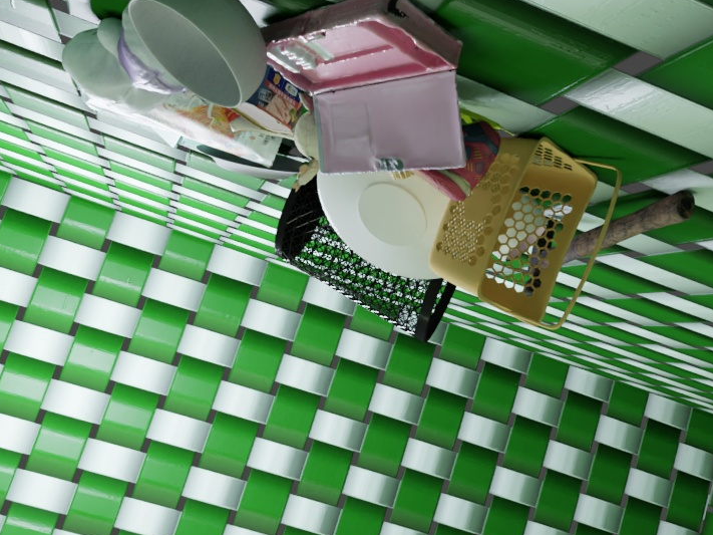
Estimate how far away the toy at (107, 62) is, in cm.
103.5
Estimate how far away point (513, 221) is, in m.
0.922
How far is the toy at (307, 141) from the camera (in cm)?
100.1
